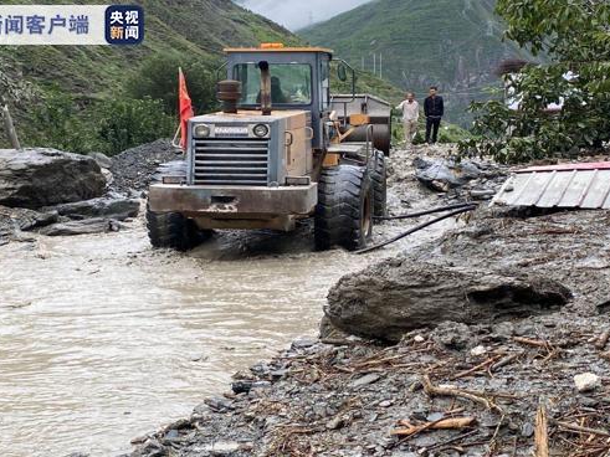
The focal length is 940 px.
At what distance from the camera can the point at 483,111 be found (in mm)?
13004

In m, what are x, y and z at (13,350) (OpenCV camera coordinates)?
(-2.09, 0.88, 6.71)

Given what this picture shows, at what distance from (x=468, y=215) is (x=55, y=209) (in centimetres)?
640

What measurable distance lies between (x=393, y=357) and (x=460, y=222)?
7351 mm

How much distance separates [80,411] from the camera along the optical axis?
5.26 meters

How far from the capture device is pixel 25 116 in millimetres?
27716

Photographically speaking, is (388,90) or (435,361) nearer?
(435,361)

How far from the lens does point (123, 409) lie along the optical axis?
5.29 meters

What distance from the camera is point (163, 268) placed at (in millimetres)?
10058

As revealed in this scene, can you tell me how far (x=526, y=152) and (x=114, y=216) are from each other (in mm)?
5865

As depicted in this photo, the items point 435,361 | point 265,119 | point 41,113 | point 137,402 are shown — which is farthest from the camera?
point 41,113

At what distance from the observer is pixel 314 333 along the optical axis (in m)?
6.82

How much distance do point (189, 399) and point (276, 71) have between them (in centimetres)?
611

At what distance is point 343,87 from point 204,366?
349 inches

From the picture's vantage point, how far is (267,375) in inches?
203

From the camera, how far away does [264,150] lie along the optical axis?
9.81 meters

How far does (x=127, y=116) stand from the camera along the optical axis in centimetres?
2272

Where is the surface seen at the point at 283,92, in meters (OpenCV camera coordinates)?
(-0.24, -1.57, 10.85)

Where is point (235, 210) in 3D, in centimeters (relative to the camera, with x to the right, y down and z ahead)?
(-72, -19, 967)

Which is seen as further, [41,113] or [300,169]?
[41,113]

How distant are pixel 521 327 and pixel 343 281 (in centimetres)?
118

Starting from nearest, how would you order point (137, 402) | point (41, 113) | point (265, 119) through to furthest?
point (137, 402)
point (265, 119)
point (41, 113)
